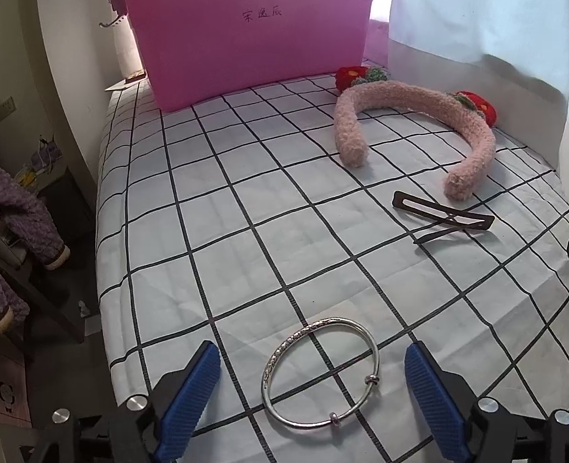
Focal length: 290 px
the checked sheet at [227, 247] z distance from camera - 15.9 centimeters
depth to the pink bin at [246, 33] - 28.0 centimeters
the spot at [374, 121] vs the spot at [308, 424] closest - The spot at [308, 424]
nearer of the spot at [470, 410] and the spot at [290, 334] - The spot at [470, 410]
